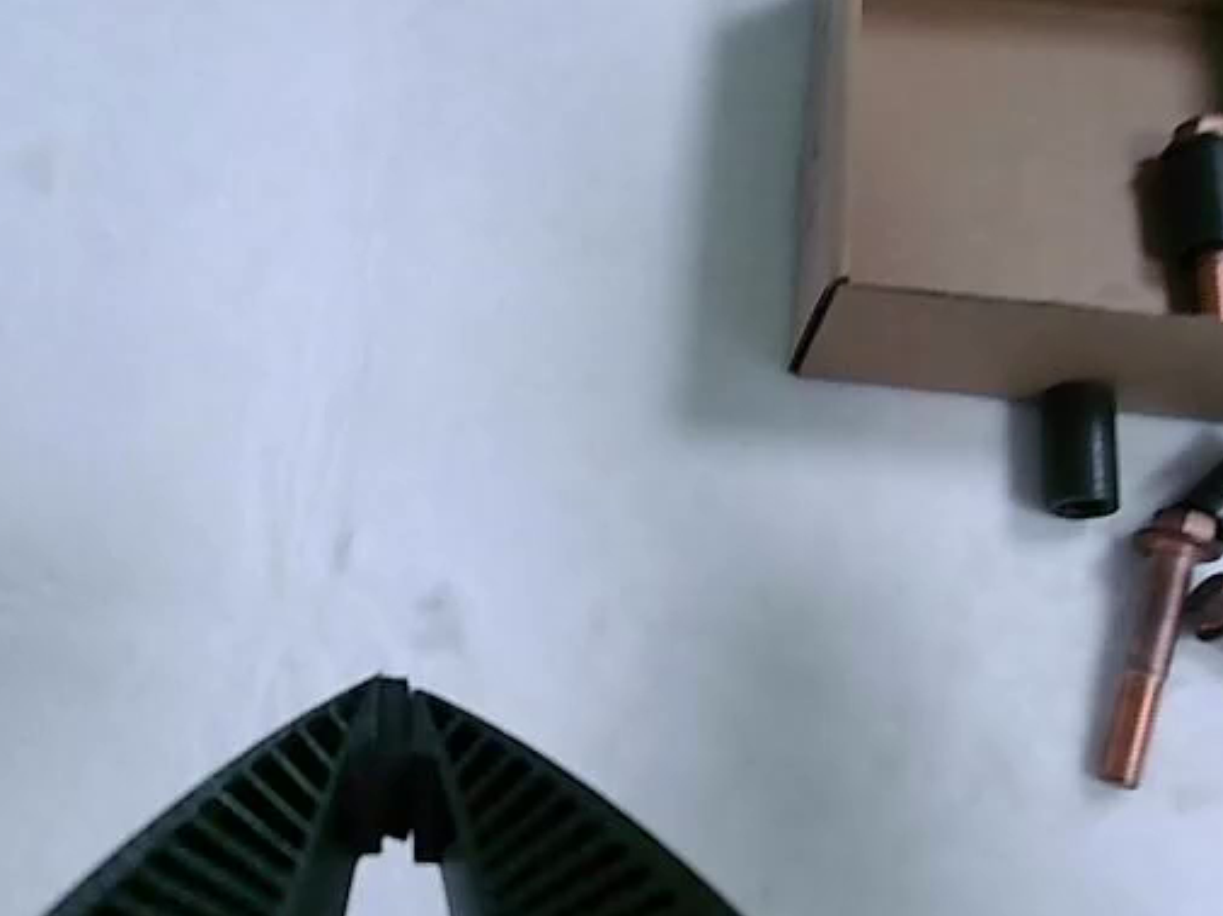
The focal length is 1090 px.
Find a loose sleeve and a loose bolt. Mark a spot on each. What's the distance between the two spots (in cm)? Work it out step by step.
Loose sleeve: at (1076, 449), depth ≈ 28.8 cm
Loose bolt: at (1144, 667), depth ≈ 27.7 cm
Difference across the image ≈ 5.7 cm
Depth difference = 28.8 − 27.7 = 1.1 cm
Total distance = √(difference across the image² + depth difference²) = √(5.7² + 1.1²) = 5.8 cm
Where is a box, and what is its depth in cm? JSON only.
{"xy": [998, 345], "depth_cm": 28.2}
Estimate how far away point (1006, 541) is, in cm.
29.5
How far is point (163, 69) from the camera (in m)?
0.369
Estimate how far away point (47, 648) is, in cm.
30.1
